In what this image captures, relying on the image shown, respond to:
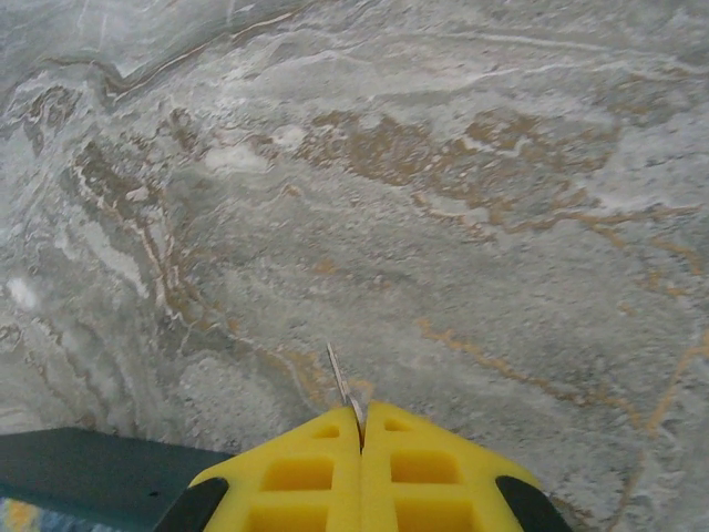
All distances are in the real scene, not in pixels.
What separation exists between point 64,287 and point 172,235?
0.258ft

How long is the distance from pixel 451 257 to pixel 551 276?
3.3 cm

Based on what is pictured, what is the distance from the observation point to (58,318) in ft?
0.761

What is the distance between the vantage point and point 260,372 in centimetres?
17.5

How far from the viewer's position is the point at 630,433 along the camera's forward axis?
0.401ft

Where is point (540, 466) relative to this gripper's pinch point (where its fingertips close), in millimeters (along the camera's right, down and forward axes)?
(54, 25, 36)

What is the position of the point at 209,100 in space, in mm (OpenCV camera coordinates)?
(-76, -86, 223)

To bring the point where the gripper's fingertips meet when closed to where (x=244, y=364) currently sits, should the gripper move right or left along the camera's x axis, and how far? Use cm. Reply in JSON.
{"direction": "left", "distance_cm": 4.7}

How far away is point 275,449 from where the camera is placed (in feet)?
0.240

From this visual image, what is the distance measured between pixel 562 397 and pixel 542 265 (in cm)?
4.2

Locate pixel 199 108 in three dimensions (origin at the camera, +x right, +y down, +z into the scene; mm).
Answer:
(-82, -83, 225)

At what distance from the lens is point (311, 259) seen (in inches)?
6.98

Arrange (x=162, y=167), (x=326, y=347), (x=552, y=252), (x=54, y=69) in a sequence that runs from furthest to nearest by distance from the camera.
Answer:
(x=54, y=69)
(x=162, y=167)
(x=326, y=347)
(x=552, y=252)

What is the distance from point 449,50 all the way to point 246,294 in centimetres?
13.1

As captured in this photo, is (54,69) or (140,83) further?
(54,69)

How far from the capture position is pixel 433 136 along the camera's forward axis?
0.168 meters

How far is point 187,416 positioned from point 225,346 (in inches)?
1.34

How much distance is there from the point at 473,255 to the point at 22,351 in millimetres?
247

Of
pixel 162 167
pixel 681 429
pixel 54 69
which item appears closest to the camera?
pixel 681 429

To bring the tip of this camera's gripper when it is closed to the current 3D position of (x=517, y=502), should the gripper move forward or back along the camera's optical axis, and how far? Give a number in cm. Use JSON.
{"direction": "back", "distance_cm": 3.6}

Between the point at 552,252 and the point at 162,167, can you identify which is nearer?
the point at 552,252

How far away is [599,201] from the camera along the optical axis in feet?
0.457

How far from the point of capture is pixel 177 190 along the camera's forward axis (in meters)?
0.217

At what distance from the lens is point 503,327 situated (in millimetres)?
142

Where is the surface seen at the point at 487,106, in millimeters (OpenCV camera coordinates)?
(50, -60, 162)

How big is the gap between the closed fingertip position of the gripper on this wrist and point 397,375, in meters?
0.061
